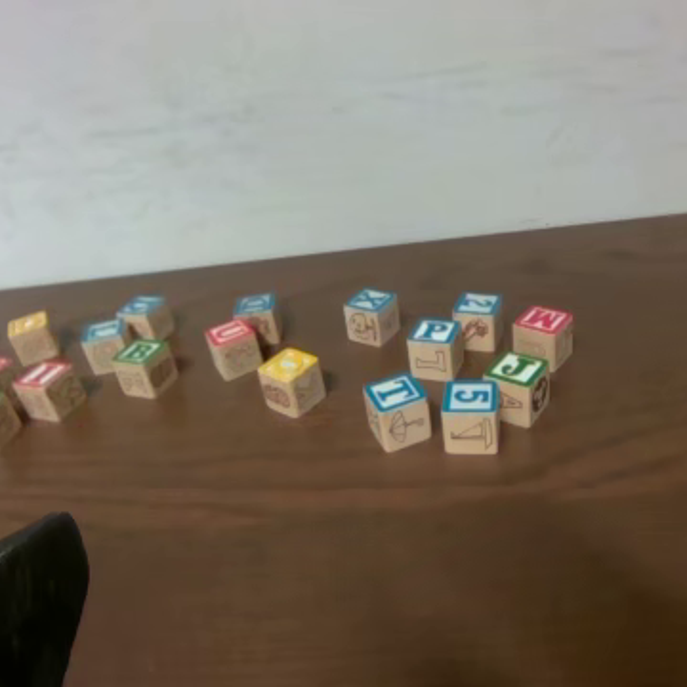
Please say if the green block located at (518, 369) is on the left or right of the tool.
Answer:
right
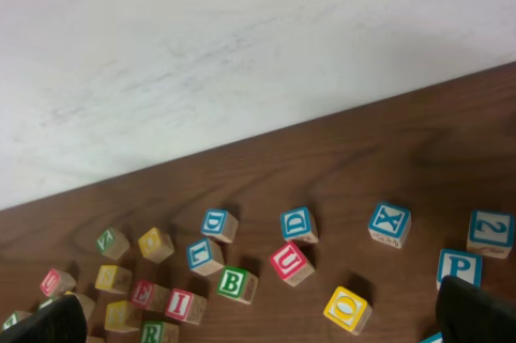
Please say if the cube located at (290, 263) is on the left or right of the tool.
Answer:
right
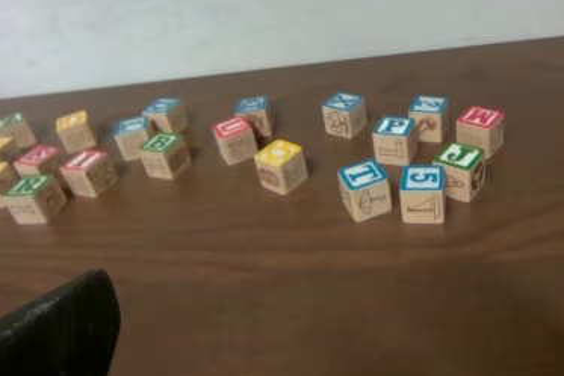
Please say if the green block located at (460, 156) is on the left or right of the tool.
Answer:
right
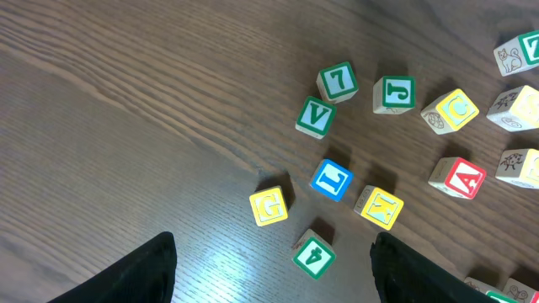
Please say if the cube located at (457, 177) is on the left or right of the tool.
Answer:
right
